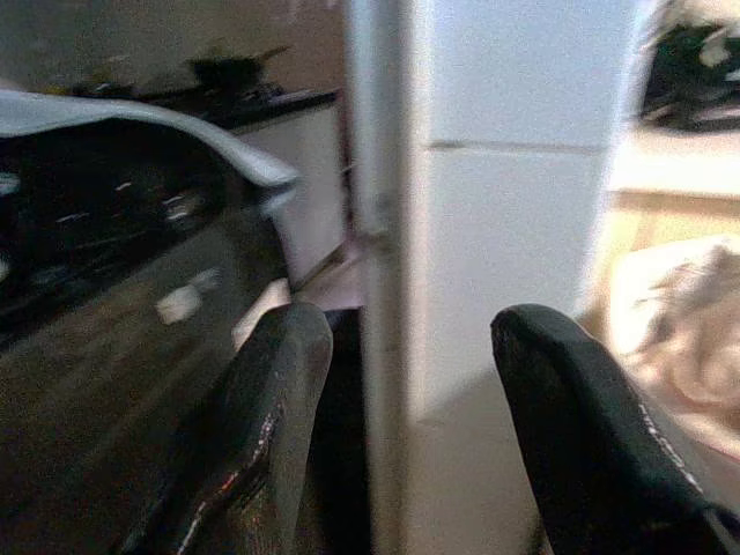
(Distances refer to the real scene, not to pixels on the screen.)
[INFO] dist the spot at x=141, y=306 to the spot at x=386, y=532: 0.51 metres
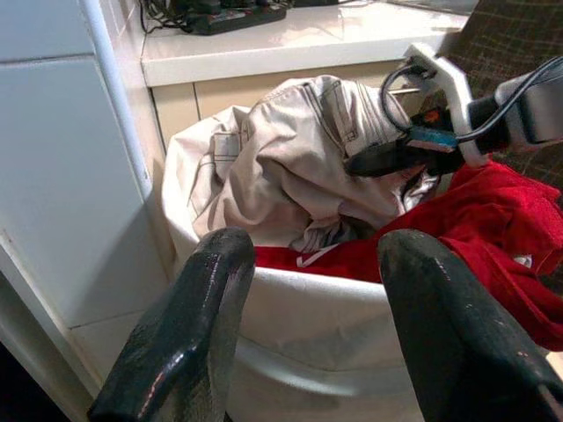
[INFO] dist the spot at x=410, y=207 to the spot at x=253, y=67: 0.32 metres
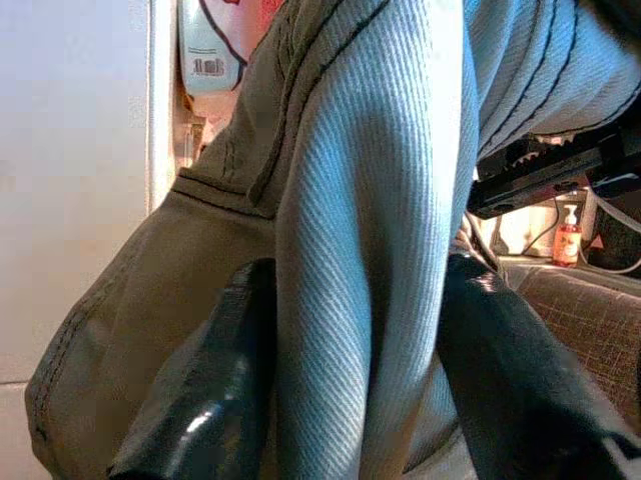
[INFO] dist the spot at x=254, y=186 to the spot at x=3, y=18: 0.24 metres
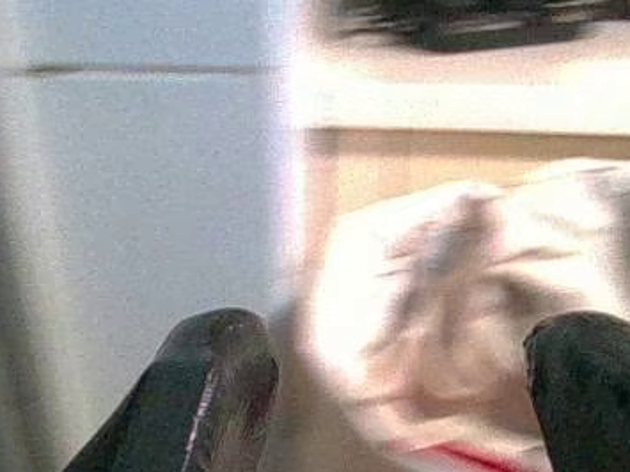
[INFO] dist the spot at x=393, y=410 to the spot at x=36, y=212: 0.23 metres
